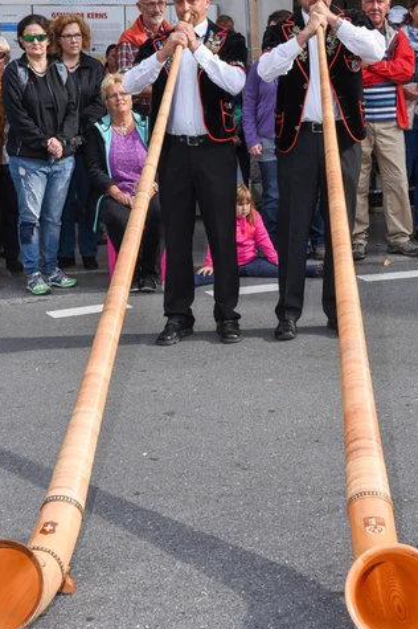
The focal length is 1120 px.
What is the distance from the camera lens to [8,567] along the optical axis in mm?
2875

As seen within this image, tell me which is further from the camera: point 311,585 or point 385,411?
point 385,411

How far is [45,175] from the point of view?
821 centimetres

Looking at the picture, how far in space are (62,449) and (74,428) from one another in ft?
0.24

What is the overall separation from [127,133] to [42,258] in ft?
4.06

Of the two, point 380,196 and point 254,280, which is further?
point 380,196

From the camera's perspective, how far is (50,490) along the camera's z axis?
306 cm

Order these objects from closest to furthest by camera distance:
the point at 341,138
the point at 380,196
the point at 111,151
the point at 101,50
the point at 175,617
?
the point at 175,617 < the point at 341,138 < the point at 111,151 < the point at 380,196 < the point at 101,50

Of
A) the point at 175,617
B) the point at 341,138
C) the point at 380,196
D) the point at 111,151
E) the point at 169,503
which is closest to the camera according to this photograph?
the point at 175,617

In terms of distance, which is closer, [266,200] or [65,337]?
[65,337]

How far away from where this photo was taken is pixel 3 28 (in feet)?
49.5

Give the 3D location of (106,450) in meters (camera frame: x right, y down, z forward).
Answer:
(-0.42, 0.56, 4.65)

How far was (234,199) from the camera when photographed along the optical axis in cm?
644

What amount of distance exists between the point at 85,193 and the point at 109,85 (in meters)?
1.21

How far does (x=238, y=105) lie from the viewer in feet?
30.7

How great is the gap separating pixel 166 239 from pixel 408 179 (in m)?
3.50

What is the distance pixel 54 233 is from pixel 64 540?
18.0 feet

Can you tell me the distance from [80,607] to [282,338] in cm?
322

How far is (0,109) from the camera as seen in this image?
27.2ft

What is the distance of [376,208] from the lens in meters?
10.4

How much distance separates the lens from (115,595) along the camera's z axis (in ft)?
11.1

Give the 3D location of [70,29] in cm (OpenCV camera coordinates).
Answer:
(-104, -215, 848)

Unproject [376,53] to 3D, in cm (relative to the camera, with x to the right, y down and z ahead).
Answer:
(87, -136, 585)
